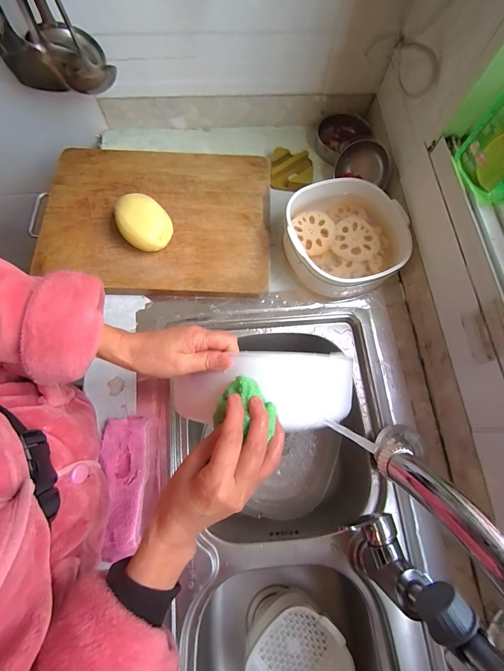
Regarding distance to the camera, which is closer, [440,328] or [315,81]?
[440,328]

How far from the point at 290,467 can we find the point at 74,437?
0.407 m

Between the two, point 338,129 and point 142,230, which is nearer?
point 142,230

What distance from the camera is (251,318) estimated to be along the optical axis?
54.8 centimetres

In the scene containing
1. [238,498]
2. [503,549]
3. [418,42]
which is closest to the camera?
[503,549]

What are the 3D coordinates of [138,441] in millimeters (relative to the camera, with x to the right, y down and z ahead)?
(-174, 162, 464)

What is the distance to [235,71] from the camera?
0.566 m

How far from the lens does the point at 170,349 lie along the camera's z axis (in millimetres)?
320

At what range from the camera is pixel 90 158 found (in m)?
0.598

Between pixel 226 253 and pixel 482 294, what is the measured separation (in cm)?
38.9

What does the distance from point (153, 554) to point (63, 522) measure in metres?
0.118

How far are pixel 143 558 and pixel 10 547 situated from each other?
0.125 meters

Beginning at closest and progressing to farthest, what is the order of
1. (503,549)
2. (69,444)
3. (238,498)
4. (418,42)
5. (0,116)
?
(503,549) < (238,498) < (69,444) < (418,42) < (0,116)

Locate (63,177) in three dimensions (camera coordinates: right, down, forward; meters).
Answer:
(-0.363, -0.305, 0.586)

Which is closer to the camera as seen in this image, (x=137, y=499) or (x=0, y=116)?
(x=137, y=499)

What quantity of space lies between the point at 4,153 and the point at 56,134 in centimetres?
14.1

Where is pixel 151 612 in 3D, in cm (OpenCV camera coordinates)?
(-8.3, 23.0, 25.2)

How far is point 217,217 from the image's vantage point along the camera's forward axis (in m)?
0.565

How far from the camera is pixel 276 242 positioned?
1.914 ft

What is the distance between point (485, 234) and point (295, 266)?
0.881ft

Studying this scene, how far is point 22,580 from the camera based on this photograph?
20.6 centimetres

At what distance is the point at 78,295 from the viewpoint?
0.300 m

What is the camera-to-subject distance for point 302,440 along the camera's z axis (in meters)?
0.620
